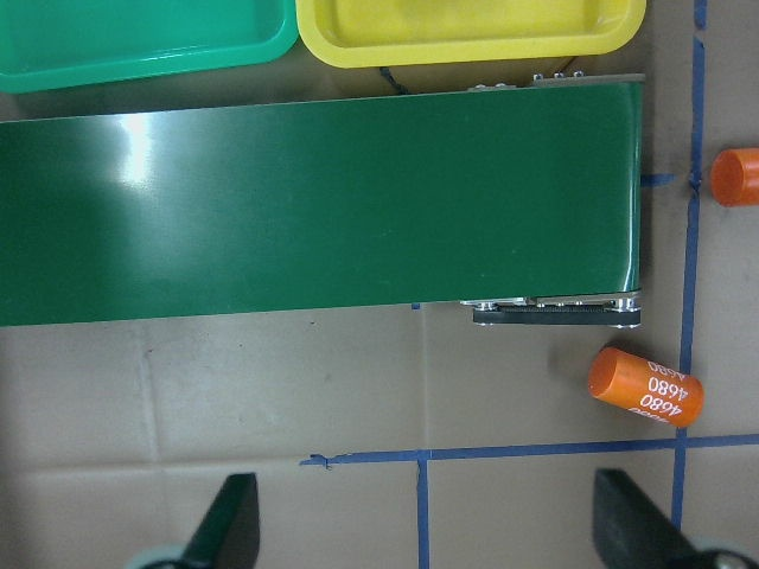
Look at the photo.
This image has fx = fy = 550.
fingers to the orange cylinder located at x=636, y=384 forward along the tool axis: 292 mm
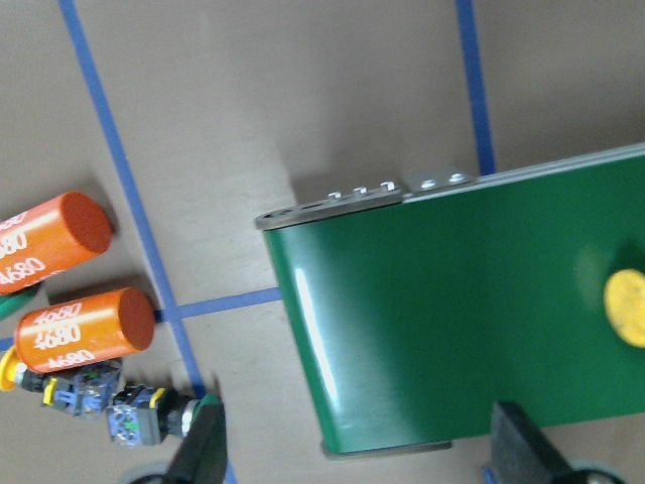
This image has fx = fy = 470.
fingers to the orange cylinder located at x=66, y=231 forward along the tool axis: 136 mm
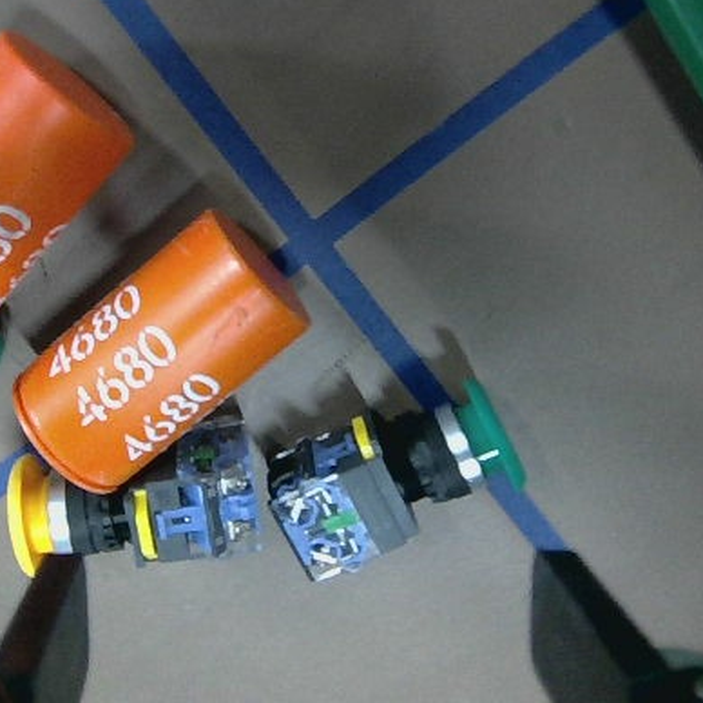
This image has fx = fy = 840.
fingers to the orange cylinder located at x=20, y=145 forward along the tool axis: 60 mm
